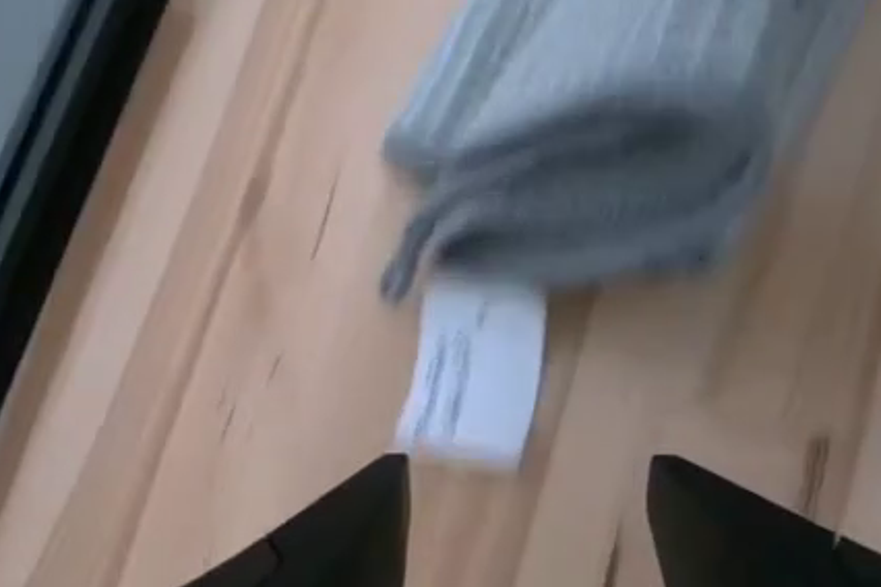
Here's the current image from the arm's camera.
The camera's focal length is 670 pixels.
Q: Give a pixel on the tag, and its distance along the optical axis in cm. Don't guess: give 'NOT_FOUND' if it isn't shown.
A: x=472, y=368, 18.2cm
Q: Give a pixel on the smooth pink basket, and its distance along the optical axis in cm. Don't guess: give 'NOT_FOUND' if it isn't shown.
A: NOT_FOUND
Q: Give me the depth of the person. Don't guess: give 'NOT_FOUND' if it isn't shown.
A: NOT_FOUND
